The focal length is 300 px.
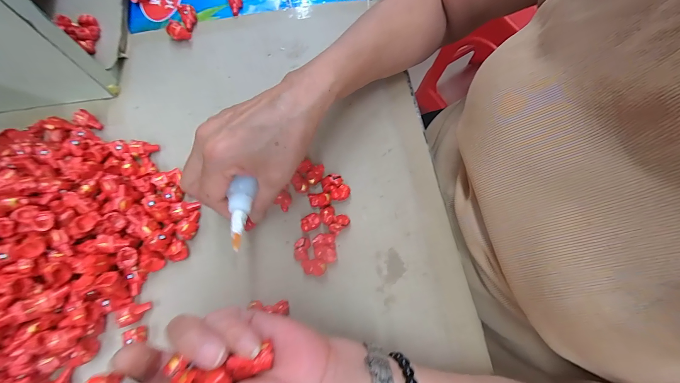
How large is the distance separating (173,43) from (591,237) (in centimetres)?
43.2

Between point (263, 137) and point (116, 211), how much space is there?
159 millimetres

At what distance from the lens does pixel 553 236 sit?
0.629ft

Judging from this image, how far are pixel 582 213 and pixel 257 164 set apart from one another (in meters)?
0.215

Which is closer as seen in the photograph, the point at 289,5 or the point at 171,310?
the point at 171,310

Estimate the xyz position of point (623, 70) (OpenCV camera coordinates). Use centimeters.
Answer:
(15.6, -6.6, 16.2)

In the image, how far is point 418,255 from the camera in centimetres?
26.5

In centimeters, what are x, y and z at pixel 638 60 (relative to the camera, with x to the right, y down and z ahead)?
(15.7, -6.9, 15.5)

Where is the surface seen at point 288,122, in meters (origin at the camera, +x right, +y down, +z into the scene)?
(-0.038, -0.050, 0.216)

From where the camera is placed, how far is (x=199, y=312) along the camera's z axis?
0.831 ft

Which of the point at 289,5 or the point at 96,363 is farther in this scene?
the point at 289,5

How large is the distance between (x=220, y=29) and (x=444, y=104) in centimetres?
82.1

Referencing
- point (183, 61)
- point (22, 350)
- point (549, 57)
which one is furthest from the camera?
point (183, 61)

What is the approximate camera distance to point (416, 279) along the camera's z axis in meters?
0.258

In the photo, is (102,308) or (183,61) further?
(183,61)

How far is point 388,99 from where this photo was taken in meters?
0.326

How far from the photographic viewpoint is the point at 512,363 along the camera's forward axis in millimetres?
306

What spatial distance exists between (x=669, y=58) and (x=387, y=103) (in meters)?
0.213

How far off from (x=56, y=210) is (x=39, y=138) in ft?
0.377

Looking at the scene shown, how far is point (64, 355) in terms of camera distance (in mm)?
240

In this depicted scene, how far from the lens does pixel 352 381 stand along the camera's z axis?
177 mm

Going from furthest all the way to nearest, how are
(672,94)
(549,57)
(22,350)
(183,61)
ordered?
(183,61) > (22,350) > (549,57) > (672,94)

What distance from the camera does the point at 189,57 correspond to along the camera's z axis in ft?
1.114
